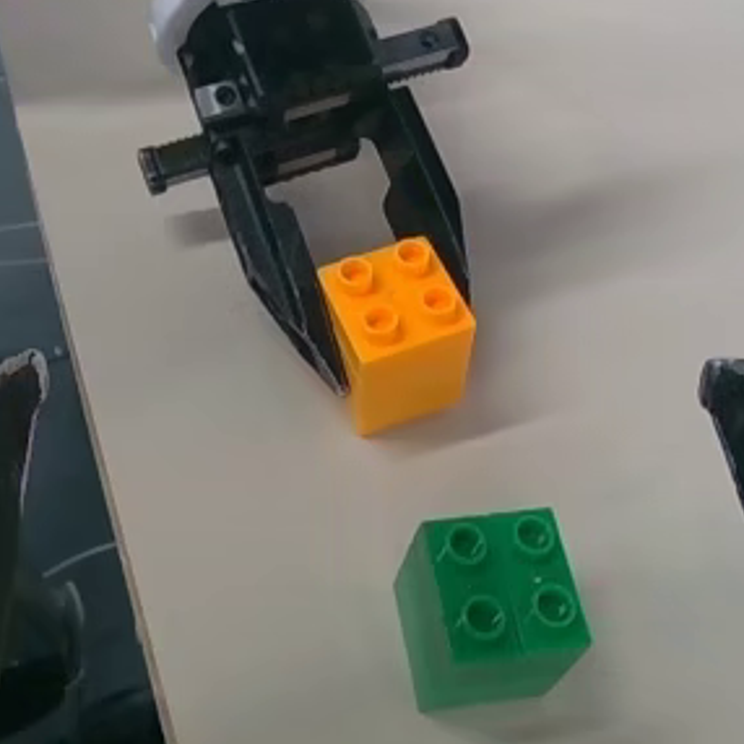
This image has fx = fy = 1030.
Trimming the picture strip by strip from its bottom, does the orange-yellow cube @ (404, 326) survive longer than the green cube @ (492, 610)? Yes
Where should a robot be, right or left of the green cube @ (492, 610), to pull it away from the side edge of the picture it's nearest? Left
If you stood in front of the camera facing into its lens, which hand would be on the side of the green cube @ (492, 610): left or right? Left
